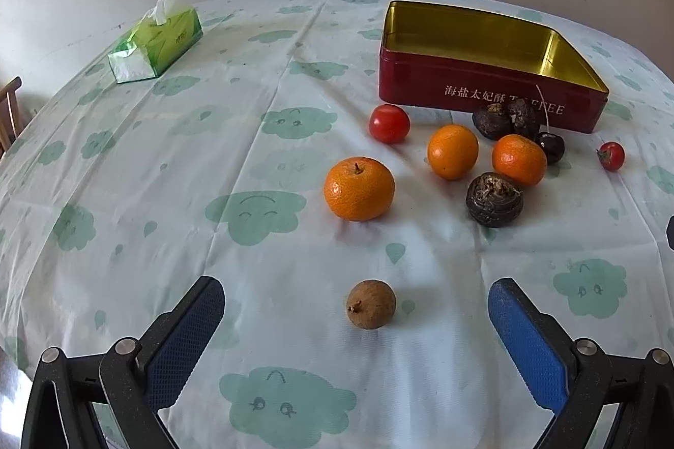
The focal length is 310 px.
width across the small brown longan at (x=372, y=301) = 1 inch
